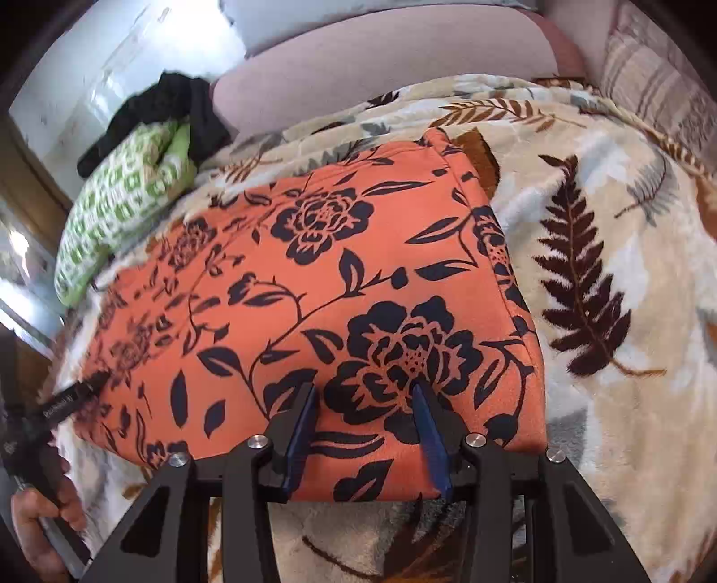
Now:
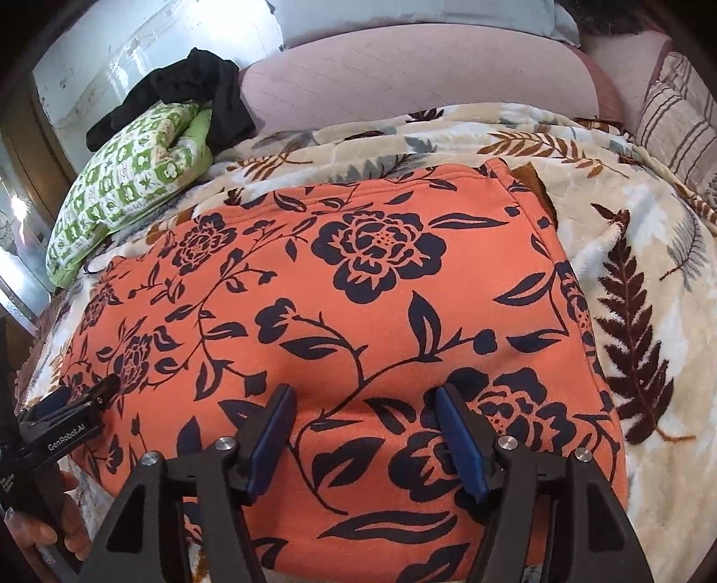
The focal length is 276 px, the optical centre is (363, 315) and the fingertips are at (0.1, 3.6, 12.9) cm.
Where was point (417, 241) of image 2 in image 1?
[350, 209]
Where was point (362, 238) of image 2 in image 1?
[309, 216]
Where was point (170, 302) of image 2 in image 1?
[167, 295]
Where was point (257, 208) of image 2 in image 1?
[232, 208]
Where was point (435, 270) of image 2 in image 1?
[363, 229]
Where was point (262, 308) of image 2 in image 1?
[233, 283]
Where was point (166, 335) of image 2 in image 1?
[165, 319]
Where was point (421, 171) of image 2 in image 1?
[366, 153]
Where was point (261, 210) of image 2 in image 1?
[235, 209]
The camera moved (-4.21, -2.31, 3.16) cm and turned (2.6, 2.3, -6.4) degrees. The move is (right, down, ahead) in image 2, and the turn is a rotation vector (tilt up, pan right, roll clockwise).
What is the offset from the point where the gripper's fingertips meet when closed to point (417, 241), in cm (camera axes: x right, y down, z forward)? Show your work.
Same point in image 1: (350, 209)
Lens distortion: small
With the camera's turn undone = (350, 209) rotated by (-2.6, -2.3, 6.4) degrees = (350, 222)
Disparity in x = 350 - 417 = -67 px
Pixels from centre = 350 - 363 = -13 px
Depth = (focal length × move right - pixels from centre × move ahead) / disparity = (276 × (-4.21) - (-13) × 3.16) / (-67) = (-1161.96 - (-41.08)) / (-67) = -1120.88 / (-67) = 16.7 cm
Right of the camera ≈ 3.4 cm
Down from the camera ≈ -4.6 cm
Offset = (right, down, depth) - fingertips = (3.4, -4.6, 16.7) - (0.1, 3.6, 12.9) = (3.3, -8.2, 3.8) cm
Is that point where the fingertips would close? no
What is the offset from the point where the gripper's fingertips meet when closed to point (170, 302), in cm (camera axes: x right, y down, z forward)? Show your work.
Same point in image 1: (167, 295)
Lens distortion: too large to triangulate
Depth by eye ≈ 18.5 cm
Right of the camera ≈ -15.9 cm
Down from the camera ≈ -1.1 cm
Offset = (right, down, depth) - fingertips = (-15.9, -1.1, 18.5) - (0.1, 3.6, 12.9) = (-16.0, -4.7, 5.6) cm
Is that point where the fingertips would close? no
